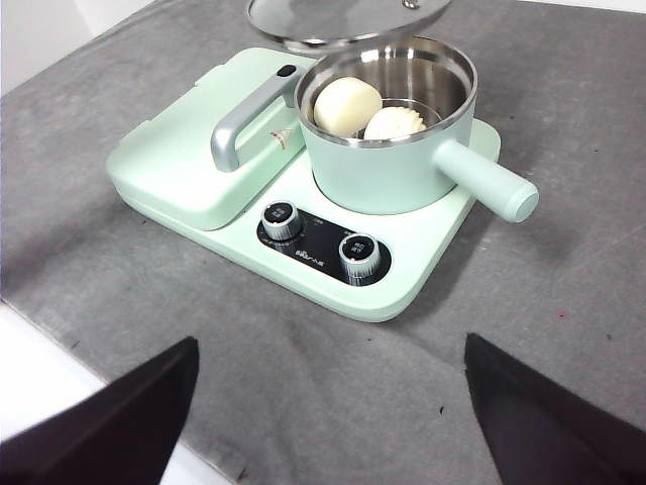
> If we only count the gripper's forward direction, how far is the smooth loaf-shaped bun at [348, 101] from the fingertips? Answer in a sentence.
In the pointing direction, the distance still to close between the jaws and the smooth loaf-shaped bun at [348, 101] is 13.1 in.
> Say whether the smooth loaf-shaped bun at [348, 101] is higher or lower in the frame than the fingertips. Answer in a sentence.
In the frame, the smooth loaf-shaped bun at [348, 101] appears higher than the fingertips.
